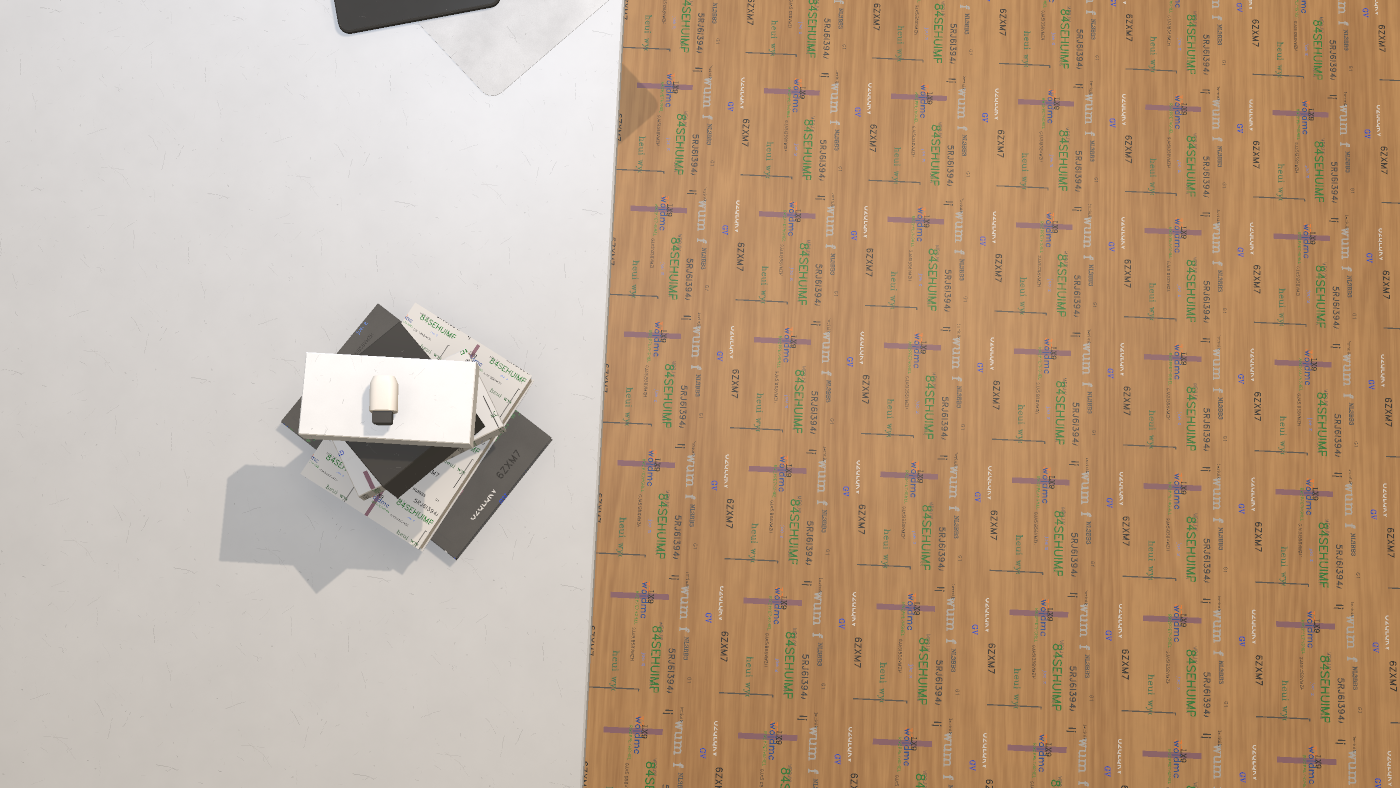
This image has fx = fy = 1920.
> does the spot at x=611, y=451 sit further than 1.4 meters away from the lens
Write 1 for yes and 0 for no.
1
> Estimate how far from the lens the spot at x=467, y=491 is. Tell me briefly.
Close to 1.8 meters.
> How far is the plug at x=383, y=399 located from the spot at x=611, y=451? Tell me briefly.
~1.0 meters
